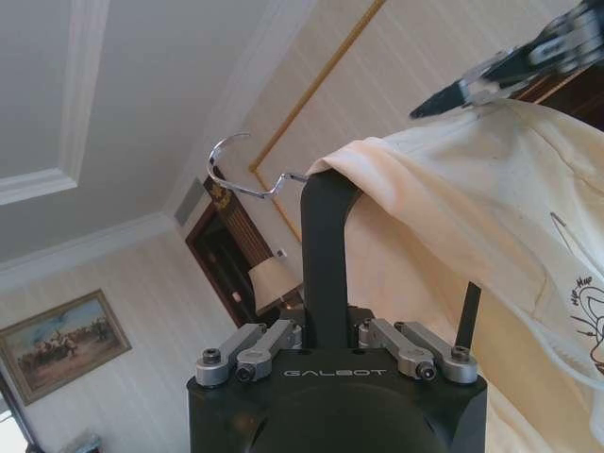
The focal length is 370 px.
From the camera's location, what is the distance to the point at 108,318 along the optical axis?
3.303 metres

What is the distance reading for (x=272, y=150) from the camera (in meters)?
2.688

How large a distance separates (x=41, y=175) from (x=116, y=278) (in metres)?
1.283

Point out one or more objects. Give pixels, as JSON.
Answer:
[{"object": "silver hook", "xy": [235, 187]}]

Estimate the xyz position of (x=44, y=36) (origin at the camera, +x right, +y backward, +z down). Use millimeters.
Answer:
(-1204, -1712, -908)

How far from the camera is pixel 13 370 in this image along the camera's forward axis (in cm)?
279.1

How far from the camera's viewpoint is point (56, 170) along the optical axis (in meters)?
2.590

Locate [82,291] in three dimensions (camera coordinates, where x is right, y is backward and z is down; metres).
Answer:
(-1.977, -3.294, 0.530)

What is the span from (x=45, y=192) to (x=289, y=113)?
69.33 inches

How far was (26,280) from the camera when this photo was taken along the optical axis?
3102mm

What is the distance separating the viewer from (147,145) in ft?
9.119

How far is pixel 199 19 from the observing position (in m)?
2.004

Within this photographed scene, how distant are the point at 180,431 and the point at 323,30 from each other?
3.299m

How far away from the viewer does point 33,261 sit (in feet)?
10.469

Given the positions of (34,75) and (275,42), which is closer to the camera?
(34,75)

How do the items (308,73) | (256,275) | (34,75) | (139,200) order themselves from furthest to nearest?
1. (139,200)
2. (256,275)
3. (308,73)
4. (34,75)

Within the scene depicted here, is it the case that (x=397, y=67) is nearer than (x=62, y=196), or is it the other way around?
(x=397, y=67)

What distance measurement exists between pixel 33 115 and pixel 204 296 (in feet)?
7.562
